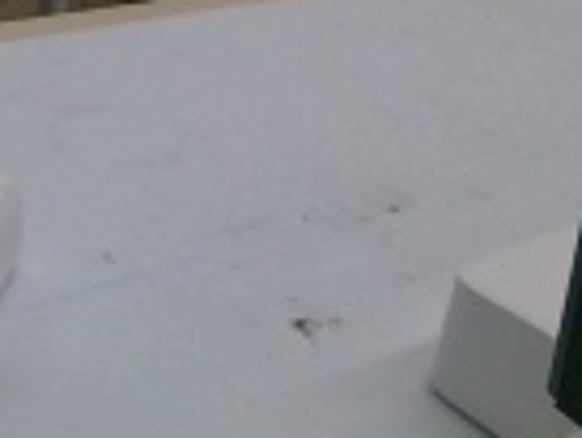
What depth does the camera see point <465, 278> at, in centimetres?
20.7 cm from the camera.

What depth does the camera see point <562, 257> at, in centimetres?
22.2 cm from the camera.

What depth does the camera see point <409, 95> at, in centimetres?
39.6 cm from the camera.

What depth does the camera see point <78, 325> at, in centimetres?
22.5 cm from the camera.

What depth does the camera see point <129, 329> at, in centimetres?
22.6 cm from the camera.

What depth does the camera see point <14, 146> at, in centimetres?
31.3 cm from the camera.

